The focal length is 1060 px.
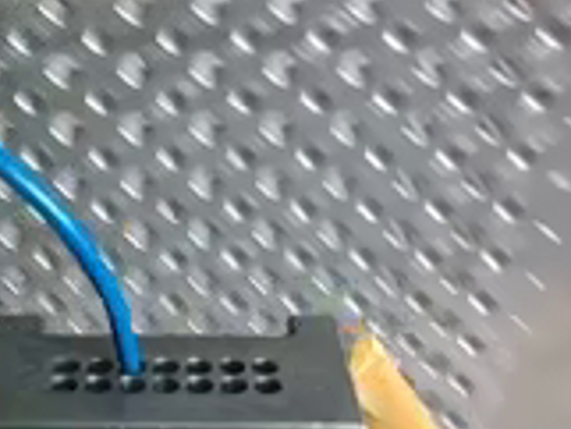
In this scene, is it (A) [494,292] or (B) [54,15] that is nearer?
(B) [54,15]

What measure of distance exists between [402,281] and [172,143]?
0.090 m

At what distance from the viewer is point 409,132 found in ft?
1.011

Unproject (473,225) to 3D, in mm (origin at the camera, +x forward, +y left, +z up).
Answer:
(331, -56, -3)

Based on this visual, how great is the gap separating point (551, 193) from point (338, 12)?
8.9cm

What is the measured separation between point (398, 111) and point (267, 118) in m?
0.036

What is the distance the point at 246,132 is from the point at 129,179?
38 millimetres

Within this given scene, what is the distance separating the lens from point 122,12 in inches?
10.93

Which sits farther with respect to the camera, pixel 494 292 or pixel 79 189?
pixel 494 292

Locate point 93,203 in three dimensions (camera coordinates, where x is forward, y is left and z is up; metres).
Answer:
(0.317, 0.057, 0.003)

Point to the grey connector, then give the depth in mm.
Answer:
(164, 395), 115 mm

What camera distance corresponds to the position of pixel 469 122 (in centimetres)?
30.7

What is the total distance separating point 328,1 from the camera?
0.918 ft

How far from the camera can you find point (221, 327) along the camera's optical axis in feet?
1.164

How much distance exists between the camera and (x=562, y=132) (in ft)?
1.021

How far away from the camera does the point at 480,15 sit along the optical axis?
0.285 metres

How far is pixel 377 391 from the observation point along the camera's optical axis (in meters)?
0.126
